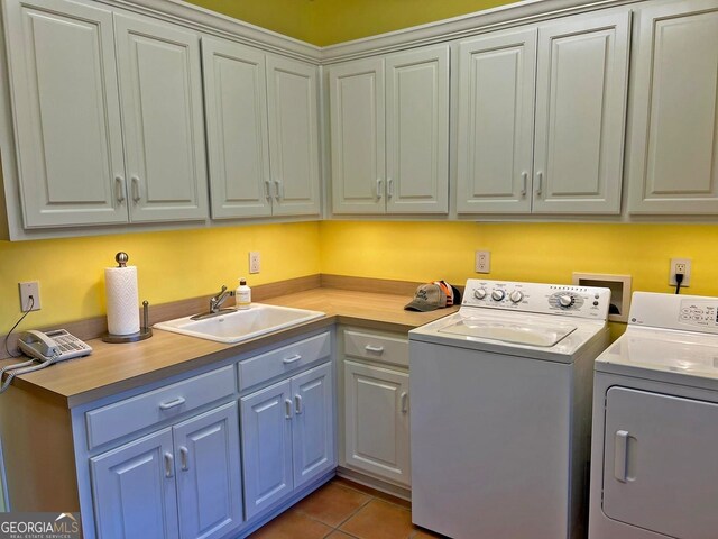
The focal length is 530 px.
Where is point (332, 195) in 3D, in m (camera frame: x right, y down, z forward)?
(-0.15, -0.41, 2.91)

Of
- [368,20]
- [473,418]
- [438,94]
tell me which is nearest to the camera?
[473,418]

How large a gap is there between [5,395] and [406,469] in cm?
167

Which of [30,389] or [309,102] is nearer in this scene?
[30,389]

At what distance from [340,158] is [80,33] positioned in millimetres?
1358

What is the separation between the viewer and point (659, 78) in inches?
77.4

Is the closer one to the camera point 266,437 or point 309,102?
point 266,437

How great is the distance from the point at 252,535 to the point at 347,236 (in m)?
1.71

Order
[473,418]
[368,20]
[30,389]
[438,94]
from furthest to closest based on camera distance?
1. [368,20]
2. [438,94]
3. [473,418]
4. [30,389]

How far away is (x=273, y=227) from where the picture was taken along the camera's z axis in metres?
3.03

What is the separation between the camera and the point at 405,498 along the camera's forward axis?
2.54 meters

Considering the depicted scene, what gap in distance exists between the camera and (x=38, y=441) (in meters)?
1.74

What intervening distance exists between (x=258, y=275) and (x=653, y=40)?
2.14m

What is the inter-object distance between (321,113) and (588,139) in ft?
4.53

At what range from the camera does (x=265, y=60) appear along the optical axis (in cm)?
251

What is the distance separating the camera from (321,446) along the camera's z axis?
2580 millimetres

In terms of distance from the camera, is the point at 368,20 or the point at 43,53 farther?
the point at 368,20

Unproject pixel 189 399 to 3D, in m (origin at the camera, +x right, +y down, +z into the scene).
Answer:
(-0.62, 0.47, 1.92)

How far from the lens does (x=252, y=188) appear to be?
8.20ft

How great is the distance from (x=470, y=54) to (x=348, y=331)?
140 cm

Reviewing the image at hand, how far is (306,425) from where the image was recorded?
247 centimetres

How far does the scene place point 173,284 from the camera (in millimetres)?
2514

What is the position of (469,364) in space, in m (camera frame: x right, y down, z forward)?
(0.43, 0.37, 2.05)
